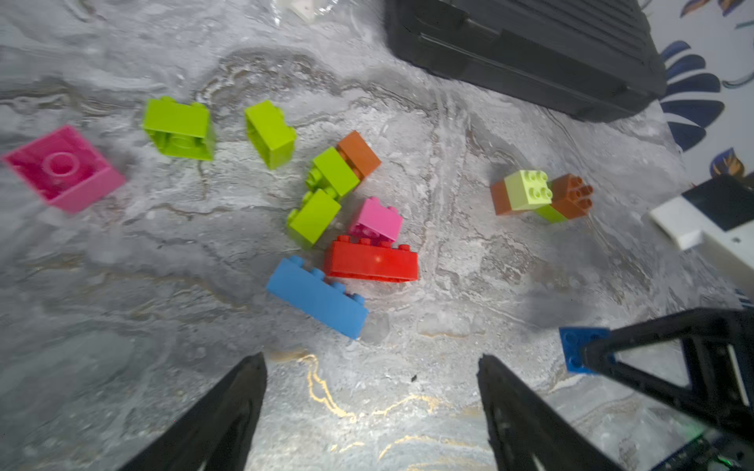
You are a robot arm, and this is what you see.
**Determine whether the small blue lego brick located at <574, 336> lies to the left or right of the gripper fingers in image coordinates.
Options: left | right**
right

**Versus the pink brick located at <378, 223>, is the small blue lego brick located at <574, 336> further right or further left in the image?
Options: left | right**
right

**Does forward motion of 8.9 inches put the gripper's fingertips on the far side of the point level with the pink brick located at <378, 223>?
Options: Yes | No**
Yes

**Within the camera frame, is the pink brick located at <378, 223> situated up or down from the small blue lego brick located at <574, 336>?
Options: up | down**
up

